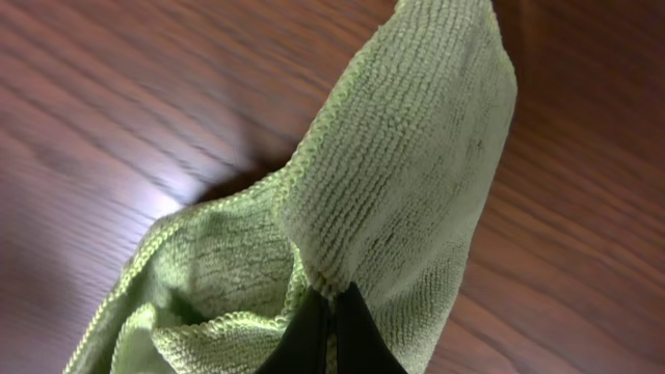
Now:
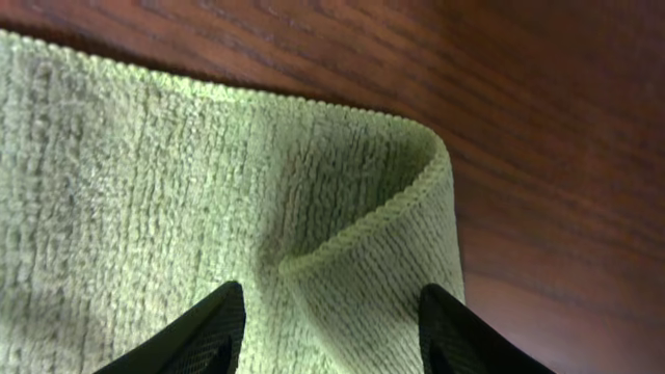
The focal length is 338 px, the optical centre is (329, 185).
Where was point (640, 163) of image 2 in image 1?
out of view
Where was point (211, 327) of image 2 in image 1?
on the gripper
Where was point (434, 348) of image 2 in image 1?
on the gripper
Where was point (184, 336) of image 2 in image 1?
on the gripper
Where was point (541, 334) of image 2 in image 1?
out of view
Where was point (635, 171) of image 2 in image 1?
out of view
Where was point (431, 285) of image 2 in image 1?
on the gripper
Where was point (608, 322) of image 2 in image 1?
out of view
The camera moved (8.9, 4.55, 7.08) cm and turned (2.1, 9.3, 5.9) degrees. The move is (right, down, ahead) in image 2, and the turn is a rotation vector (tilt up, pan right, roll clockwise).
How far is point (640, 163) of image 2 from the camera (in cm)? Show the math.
Match in image 1: out of view, so can't triangulate
Estimated depth ≈ 13.0 cm
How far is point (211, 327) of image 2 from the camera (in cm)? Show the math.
Match in image 1: it moves with the camera, so can't triangulate
Estimated depth ≈ 7.1 cm
